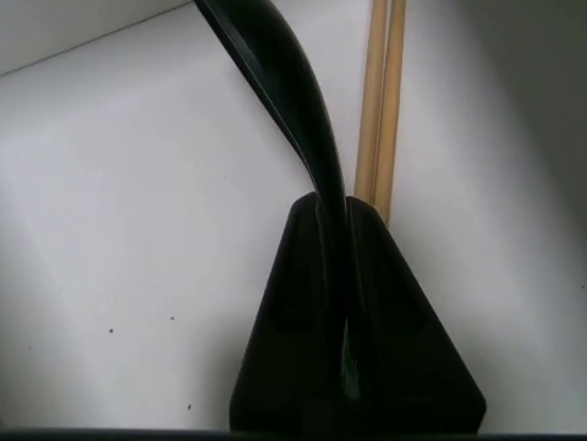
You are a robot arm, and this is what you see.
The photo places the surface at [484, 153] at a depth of 16 centimeters.
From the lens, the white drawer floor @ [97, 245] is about 14 centimeters away.
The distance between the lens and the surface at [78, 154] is 15 centimeters.
